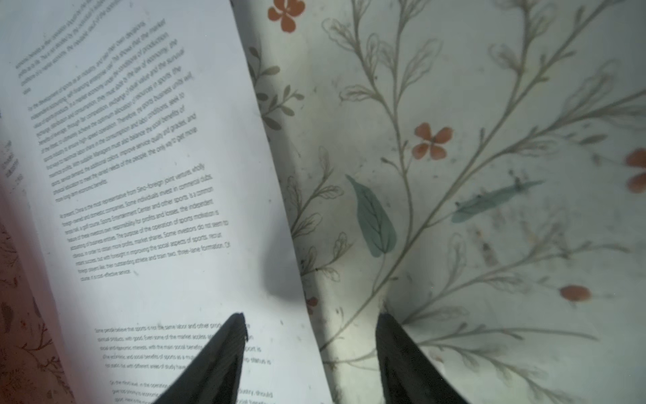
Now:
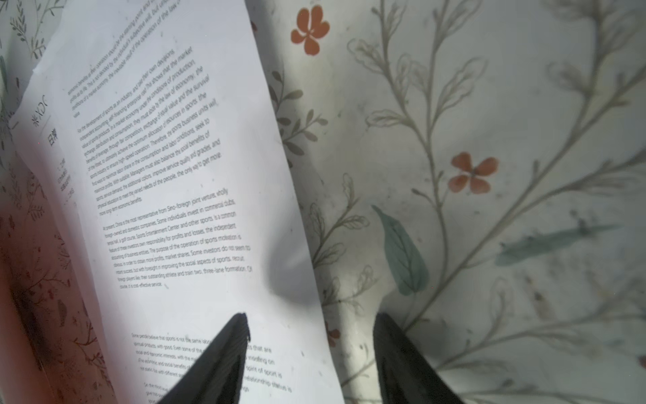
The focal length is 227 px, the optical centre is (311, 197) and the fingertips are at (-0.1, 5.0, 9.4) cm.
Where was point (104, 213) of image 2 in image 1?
[62, 199]
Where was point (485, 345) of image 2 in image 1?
[444, 294]
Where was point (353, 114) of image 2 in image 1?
[327, 89]
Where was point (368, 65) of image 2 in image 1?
[341, 44]
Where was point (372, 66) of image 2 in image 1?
[344, 44]
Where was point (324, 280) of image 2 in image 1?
[302, 250]
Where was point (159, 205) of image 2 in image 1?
[128, 186]
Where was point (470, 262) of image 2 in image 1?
[431, 221]
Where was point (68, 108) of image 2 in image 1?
[16, 83]
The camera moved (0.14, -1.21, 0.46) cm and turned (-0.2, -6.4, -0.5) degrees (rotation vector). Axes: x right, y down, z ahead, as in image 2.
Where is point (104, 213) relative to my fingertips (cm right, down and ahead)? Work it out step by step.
Same point in image 1: (62, 199)
Lens distortion: small
With the camera's turn undone = (62, 199) rotated by (0.2, 6.4, 0.5) degrees = (112, 196)
Parallax in y = 196 - 213 = -17 px
Pixels from centre = 196 - 197 = -1 px
Depth = (focal length × move down - pixels from centre × move ahead) / parallax = (227 × (-1.21) - (-1) × 0.46) / (-17) = (-274.67 - (-0.46)) / (-17) = -274.21 / (-17) = 16.1 cm
Right of the camera = (x - centre x) × depth / focal length = (104 - 311) × 16.1 / 227 = -14.7 cm
Down from the camera = (y - centre y) × depth / focal length = (213 - 197) × 16.1 / 227 = 1.1 cm
From the fingertips = (right, down, depth) - fingertips = (-14.7, 1.1, 16.1) - (-0.1, 5.0, 9.4) = (-14.6, -3.9, 6.7) cm
Between the fingers? no
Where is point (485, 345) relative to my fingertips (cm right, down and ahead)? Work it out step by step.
Same point in image 1: (444, 294)
Lens distortion: small
With the camera's turn undone = (444, 294) rotated by (0.2, 6.4, 0.5) degrees = (479, 302)
Parallax in y = 302 - 345 = -43 px
Pixels from centre = 302 - 197 = 105 px
Depth = (focal length × move down - pixels from centre × move ahead) / parallax = (227 × (-1.21) - 105 × 0.46) / (-43) = (-274.67 - 48.3) / (-43) = -322.97 / (-43) = 7.5 cm
Right of the camera ≈ 5.8 cm
Down from the camera ≈ 4.6 cm
From the fingertips = (right, down, depth) - fingertips = (5.8, 4.6, 7.5) - (-0.1, 5.0, 9.4) = (5.9, -0.4, -1.9) cm
Between the fingers? no
